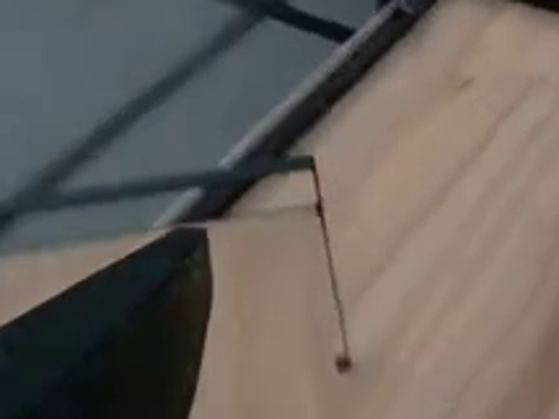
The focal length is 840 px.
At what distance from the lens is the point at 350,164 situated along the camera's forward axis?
2.158ft

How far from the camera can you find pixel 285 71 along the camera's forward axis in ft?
6.90

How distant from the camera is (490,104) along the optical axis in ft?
2.22

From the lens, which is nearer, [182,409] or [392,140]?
[182,409]

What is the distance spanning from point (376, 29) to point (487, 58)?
10.3 cm

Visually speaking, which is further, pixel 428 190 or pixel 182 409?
pixel 428 190

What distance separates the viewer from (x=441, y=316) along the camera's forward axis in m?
0.55

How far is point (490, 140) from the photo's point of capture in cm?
64.9

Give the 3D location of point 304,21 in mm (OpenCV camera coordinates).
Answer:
(70, -507, 2233)

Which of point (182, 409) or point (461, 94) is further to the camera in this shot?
point (461, 94)

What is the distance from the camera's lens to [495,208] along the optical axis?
23.76 inches

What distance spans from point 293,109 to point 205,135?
1310 millimetres

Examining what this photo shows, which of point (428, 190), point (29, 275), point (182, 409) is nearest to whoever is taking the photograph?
point (182, 409)

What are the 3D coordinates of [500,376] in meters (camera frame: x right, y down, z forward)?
(0.137, 0.103, 0.515)

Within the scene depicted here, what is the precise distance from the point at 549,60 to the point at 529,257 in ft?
0.72

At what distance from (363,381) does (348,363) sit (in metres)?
0.02

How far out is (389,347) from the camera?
0.54 m

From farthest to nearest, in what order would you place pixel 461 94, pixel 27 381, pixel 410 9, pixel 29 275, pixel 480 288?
pixel 410 9, pixel 461 94, pixel 480 288, pixel 29 275, pixel 27 381

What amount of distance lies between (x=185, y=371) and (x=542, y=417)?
0.44 metres

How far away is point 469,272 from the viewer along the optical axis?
57.1 cm

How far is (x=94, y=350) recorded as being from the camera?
75 mm

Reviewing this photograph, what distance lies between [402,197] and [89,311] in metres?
0.55

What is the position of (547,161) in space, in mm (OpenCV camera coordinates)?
(207, -37, 627)
